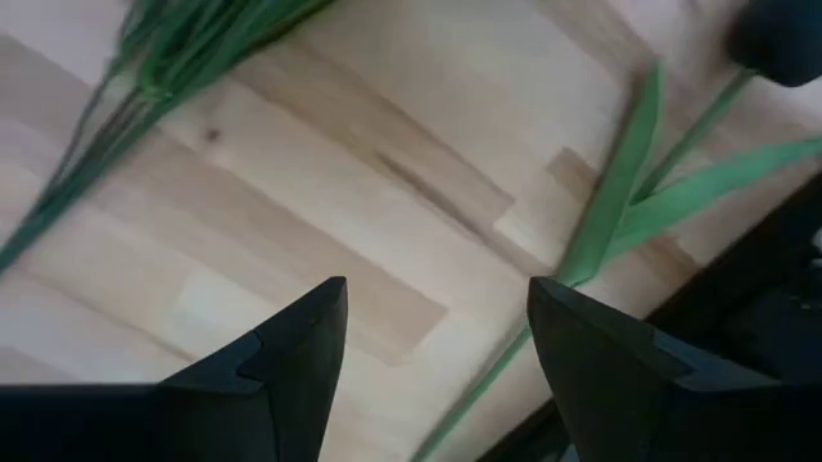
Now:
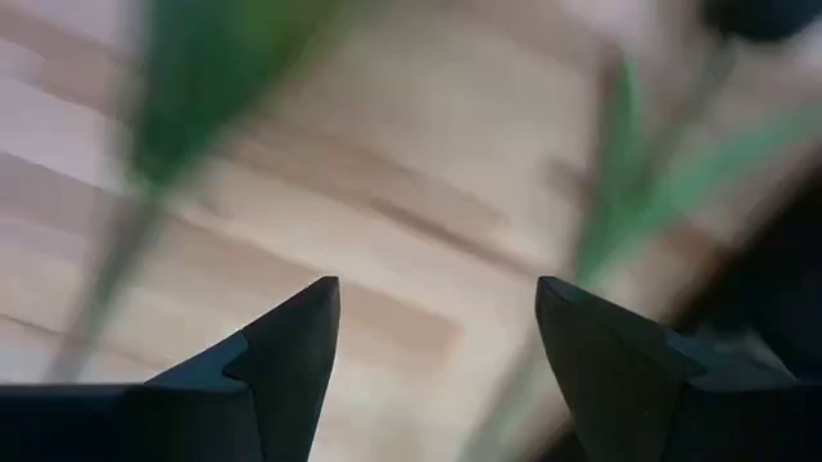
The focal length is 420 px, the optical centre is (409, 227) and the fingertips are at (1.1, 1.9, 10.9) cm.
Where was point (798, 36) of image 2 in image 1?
[803, 87]
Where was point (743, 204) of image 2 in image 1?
[722, 230]
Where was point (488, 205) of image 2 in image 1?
[501, 191]
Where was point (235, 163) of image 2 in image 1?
[248, 87]
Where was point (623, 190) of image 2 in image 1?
[629, 196]
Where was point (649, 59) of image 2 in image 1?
[677, 76]
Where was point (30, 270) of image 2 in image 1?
out of view
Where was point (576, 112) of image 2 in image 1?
[601, 113]
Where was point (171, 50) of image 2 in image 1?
out of view
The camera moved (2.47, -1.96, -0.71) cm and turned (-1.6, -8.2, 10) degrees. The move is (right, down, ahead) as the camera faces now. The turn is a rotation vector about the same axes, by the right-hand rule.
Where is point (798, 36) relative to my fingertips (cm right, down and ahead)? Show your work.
Same point in image 1: (803, 87)
Lens distortion: small
Corrected for the turn = (803, 87) rotated by (1.6, 8.2, -10) degrees = (901, -35)
Shift in x = 901 − 798 = 103 px
Pixels from centre = 901 − 409 = 492 px
Depth = (focal length × move right − pixels from centre × move ahead) / shift = (420 × 2.47 − 492 × (-0.71)) / 103 = (1037.4 − (-349.32)) / 103 = 1386.72 / 103 = 13.5 cm
Right of the camera ≈ 12.7 cm
Down from the camera ≈ -6.2 cm
Offset = (right, down, depth) − fingertips = (12.7, -6.2, 13.5) − (1.1, 1.9, 10.9) = (11.6, -8.1, 2.6) cm
Would the fingertips close on that exact spot? no
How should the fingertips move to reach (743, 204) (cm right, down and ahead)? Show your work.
Same point in image 1: (722, 230)
Lens distortion: small
Corrected for the turn = (722, 230) rotated by (1.6, 8.2, -10) degrees = (822, 151)
Shift in x = 822 − 743 = 79 px
Pixels from centre = 822 − 409 = 413 px
Depth = (focal length × move right − pixels from centre × move ahead) / shift = (420 × 2.47 − 413 × (-0.71)) / 79 = (1037.4 − (-293.23)) / 79 = 1330.63 / 79 = 16.8 cm
Right of the camera ≈ 13.6 cm
Down from the camera ≈ -0.9 cm
Offset = (right, down, depth) − fingertips = (13.6, -0.9, 16.8) − (1.1, 1.9, 10.9) = (12.5, -2.8, 5.9) cm
Would the fingertips close on that exact spot? no
